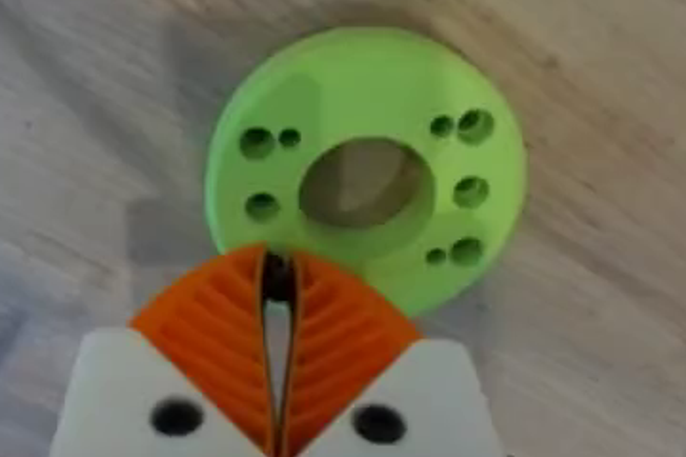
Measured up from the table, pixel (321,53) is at 17 millimetres.
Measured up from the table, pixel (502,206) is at 19 millimetres.
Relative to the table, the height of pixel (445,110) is 20 millimetres.
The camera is 190 millimetres above the table.
